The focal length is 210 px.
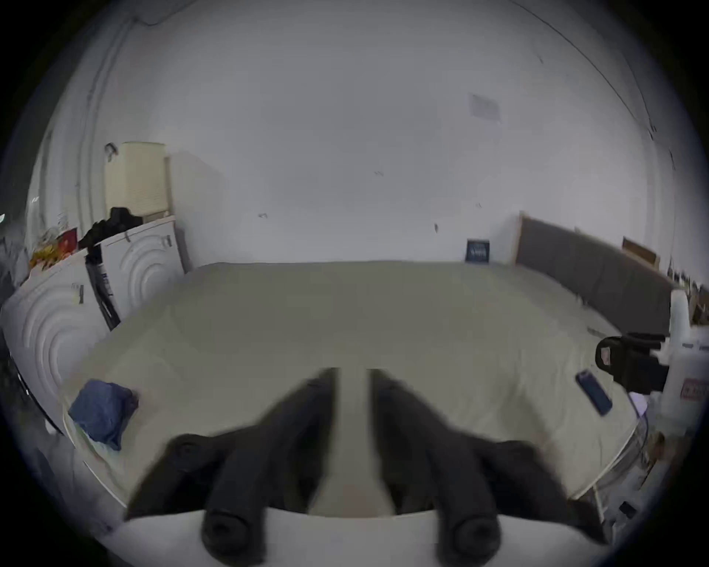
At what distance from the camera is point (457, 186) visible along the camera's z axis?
1.009 metres

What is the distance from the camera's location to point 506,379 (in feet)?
1.172

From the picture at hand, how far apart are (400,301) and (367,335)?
0.214m

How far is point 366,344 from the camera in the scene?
495 mm

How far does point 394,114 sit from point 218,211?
1.144m

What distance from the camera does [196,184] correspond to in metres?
0.952

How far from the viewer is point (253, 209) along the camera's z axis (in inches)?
41.20

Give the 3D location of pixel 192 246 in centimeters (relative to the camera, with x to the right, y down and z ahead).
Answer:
(-108.2, -25.2, 111.5)

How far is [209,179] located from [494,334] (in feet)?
5.068

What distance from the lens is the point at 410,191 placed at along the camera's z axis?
3.370 feet

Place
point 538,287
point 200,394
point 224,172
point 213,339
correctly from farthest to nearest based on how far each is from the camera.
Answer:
1. point 224,172
2. point 538,287
3. point 213,339
4. point 200,394

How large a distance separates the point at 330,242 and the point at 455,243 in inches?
29.03

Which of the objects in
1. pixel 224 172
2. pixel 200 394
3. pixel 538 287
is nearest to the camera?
pixel 200 394

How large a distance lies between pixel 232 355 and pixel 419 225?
1063 millimetres

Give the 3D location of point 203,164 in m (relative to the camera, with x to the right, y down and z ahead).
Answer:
(-0.914, -0.727, 0.906)

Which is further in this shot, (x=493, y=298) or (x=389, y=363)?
(x=493, y=298)

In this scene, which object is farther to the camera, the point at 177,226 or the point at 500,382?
the point at 177,226

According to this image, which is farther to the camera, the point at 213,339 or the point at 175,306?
the point at 175,306

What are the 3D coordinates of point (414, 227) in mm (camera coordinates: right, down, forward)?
(333, -316, 1105)

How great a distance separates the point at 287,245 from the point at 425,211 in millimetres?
799

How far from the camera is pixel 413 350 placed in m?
0.472

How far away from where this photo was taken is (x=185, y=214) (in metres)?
1.023

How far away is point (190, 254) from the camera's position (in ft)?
3.727
